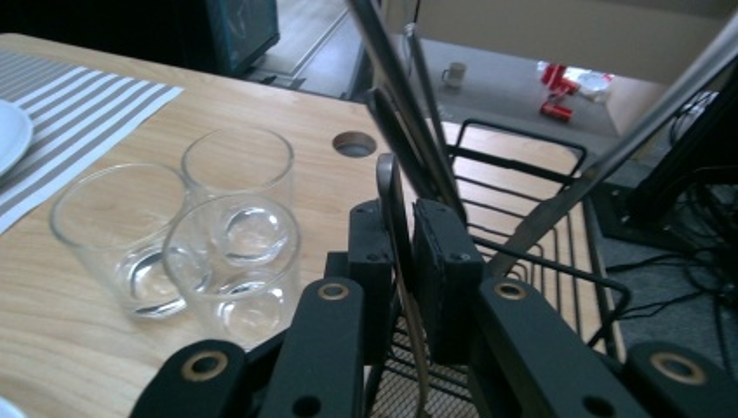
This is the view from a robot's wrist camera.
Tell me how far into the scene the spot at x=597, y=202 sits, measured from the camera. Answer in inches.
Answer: 54.2 inches
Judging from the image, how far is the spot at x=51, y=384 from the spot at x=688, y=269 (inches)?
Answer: 62.1 inches
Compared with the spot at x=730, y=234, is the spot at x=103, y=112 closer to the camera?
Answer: yes
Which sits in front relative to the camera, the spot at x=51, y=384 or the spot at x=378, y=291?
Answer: the spot at x=378, y=291
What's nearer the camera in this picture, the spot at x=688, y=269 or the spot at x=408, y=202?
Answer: the spot at x=408, y=202
